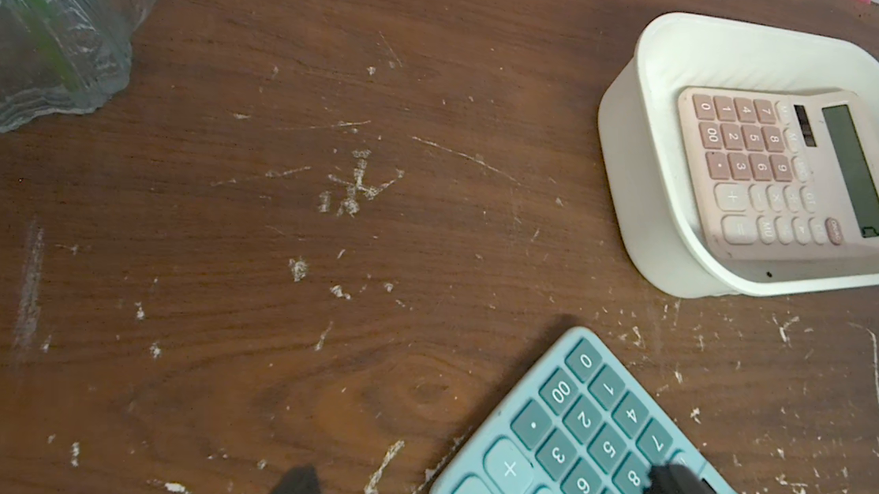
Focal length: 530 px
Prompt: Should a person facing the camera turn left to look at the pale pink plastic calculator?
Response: Yes

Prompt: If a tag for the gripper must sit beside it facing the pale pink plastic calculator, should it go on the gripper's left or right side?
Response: Right

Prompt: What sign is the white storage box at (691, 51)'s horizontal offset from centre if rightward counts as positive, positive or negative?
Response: Positive

